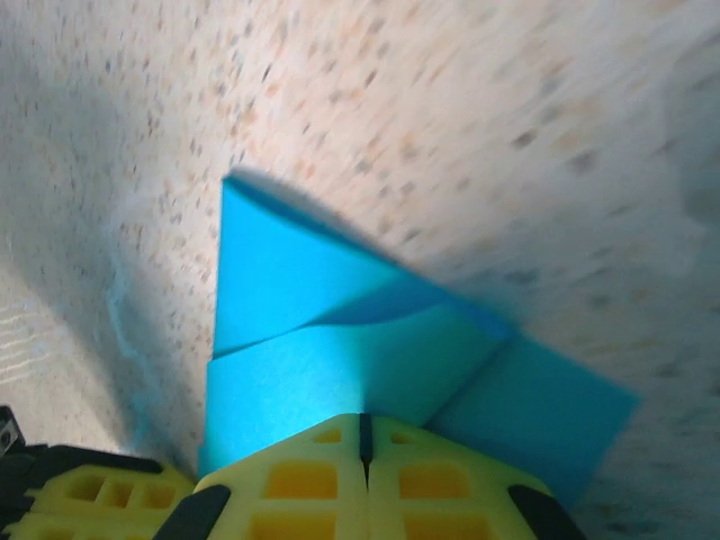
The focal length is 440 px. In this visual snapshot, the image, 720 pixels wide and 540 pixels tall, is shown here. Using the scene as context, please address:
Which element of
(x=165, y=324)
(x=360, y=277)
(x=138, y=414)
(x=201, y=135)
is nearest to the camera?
(x=360, y=277)

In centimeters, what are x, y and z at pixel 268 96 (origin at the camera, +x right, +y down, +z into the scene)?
(-2.0, -3.7, 9.2)

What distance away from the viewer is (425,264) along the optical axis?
77mm

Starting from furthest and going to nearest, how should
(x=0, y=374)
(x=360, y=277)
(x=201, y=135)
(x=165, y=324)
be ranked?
(x=0, y=374) → (x=165, y=324) → (x=201, y=135) → (x=360, y=277)

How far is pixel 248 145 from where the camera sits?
0.328 ft

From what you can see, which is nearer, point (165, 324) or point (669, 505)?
point (669, 505)

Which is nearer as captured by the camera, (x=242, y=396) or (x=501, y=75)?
(x=501, y=75)

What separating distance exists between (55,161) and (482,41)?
0.189m

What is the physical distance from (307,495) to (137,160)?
0.113 metres

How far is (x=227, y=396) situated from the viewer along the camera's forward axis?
129 mm

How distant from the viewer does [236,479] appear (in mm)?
64

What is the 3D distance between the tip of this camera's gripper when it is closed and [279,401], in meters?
0.030

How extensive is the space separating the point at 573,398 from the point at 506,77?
48 mm

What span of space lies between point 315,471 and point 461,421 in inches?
1.09

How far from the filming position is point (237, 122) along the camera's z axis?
0.100 metres

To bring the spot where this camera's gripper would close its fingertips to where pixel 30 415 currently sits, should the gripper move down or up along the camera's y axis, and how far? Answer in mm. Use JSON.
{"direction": "down", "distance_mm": 80}

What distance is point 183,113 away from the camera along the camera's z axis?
11.3 centimetres

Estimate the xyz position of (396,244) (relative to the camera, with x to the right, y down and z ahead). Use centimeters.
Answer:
(0.6, -0.5, 8.0)

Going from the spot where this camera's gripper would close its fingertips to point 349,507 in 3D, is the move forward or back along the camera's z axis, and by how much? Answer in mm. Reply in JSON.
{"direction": "back", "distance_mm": 36}

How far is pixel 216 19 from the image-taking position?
97 millimetres

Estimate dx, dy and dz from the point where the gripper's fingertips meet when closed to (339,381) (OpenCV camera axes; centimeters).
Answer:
(-0.6, -1.2, 0.1)

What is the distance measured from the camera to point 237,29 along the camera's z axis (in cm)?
9.3

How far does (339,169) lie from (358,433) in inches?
1.94

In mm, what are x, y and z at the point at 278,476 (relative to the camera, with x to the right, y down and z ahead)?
(-13, 31, 68)

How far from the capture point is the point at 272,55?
88 mm

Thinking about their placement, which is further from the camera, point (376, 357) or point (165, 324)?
point (165, 324)

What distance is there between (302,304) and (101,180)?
0.107 metres
